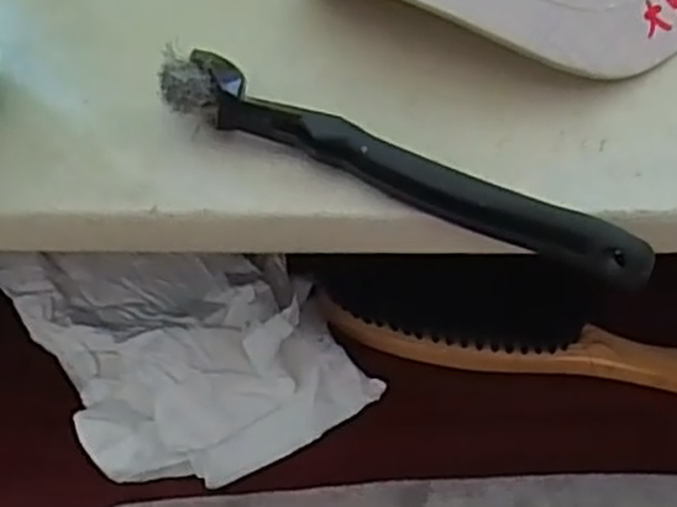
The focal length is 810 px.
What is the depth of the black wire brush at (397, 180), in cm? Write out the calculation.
Edge pixels: (210, 87), (648, 276)
True size across the view ≈ 14.1 cm
Size in the image = √((648 − 210)² + (276 − 87)²) = 477 px
Distance = focal length × true size ÷ size in the image = 810 × 14.1 ÷ 477 = 23.9 cm
